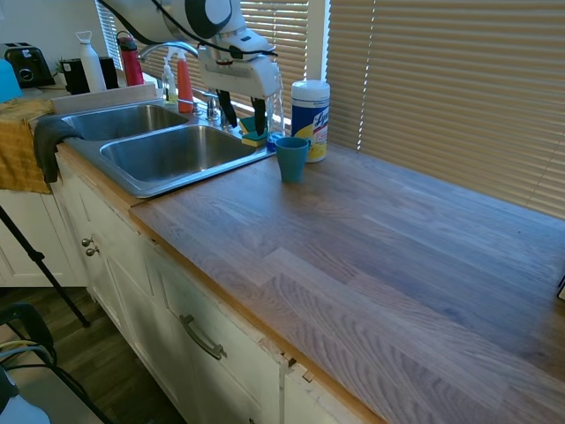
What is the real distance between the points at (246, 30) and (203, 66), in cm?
13.8
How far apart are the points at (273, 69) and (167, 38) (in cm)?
19.3
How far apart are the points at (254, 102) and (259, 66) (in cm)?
8.4
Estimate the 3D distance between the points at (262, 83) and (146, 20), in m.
0.21
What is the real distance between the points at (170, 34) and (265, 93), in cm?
18.9
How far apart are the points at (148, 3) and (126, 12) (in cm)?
4.4
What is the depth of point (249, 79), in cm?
67.3
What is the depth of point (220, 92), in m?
0.77
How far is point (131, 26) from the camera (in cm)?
58.2
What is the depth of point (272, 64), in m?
0.66
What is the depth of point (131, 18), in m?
0.57
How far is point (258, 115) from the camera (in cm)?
73.2
